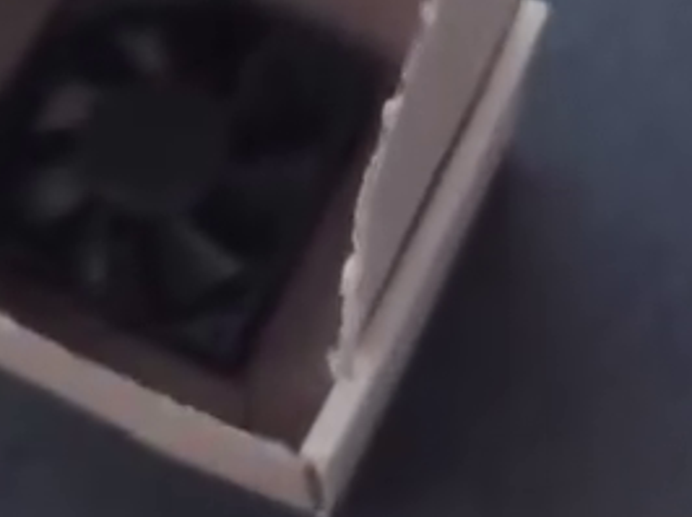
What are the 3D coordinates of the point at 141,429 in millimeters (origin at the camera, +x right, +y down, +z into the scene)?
(-53, 45, 373)

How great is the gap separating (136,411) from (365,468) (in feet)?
0.25

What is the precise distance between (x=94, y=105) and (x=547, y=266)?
13.6 cm

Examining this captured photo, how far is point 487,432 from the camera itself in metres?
0.40

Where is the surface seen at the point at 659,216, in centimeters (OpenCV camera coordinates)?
(9.3, -1.2, 41.6)

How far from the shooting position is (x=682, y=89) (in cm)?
42.9

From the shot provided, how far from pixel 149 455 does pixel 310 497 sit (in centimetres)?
6.0

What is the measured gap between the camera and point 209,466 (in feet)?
1.23

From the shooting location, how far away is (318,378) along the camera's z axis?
0.40 m

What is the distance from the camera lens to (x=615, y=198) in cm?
41.7

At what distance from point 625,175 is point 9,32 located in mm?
192

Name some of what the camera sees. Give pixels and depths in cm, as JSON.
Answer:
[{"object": "cooling fan", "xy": [165, 159], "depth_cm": 38.6}]

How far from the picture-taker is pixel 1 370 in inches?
15.70

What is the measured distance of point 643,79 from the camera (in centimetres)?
43.0

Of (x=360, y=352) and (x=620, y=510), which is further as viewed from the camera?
(x=620, y=510)

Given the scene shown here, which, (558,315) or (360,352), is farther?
(558,315)

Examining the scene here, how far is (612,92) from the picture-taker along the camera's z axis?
0.43 metres
